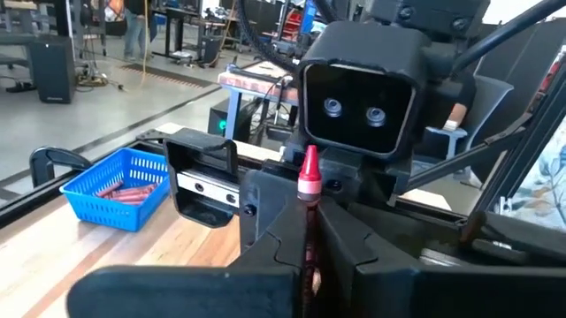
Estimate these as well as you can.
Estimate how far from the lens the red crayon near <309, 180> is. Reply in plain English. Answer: The depth is 98 millimeters.
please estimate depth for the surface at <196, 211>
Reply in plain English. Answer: Estimated at 176 millimeters.
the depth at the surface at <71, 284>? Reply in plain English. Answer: I'd say 323 millimeters.
